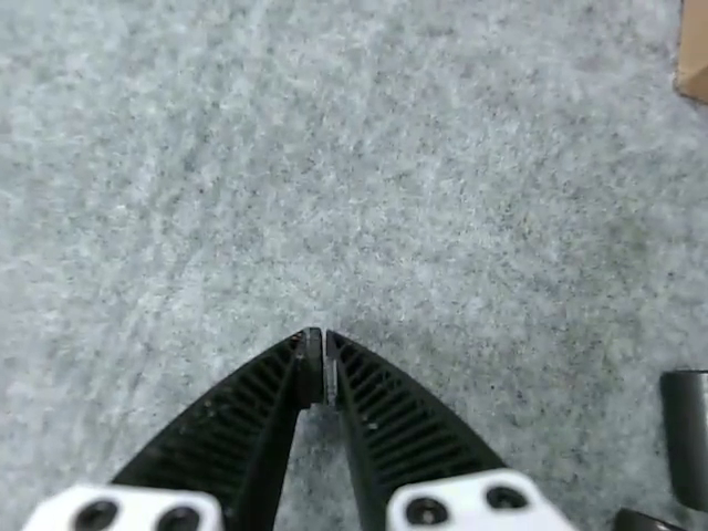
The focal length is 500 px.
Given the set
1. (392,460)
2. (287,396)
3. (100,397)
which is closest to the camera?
(392,460)

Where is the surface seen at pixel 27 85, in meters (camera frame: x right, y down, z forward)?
(-0.090, -0.049, 0.144)

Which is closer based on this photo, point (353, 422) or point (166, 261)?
point (353, 422)

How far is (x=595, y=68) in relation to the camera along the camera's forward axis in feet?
0.49

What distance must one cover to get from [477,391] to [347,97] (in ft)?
0.29

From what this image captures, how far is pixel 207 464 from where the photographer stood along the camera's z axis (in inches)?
3.30

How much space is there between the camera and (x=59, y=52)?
146mm

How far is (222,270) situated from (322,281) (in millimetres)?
27

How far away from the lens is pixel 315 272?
137 millimetres

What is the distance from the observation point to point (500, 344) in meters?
0.14

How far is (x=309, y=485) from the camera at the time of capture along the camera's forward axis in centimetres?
12.8

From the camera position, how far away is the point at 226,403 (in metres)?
0.10

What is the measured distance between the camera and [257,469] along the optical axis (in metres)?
0.08

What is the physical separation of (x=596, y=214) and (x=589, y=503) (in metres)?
0.08

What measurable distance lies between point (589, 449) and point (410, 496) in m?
0.08

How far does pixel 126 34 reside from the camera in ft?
0.48

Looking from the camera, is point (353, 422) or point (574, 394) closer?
point (353, 422)

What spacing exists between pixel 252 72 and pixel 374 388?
0.319ft

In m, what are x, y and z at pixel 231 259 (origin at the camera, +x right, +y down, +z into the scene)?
(-0.030, 0.000, 0.137)

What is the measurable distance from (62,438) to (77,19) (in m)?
0.12

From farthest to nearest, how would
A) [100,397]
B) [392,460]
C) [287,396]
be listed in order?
1. [100,397]
2. [287,396]
3. [392,460]

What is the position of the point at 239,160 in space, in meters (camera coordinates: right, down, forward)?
(-0.028, -0.027, 0.142)

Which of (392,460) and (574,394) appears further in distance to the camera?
(574,394)
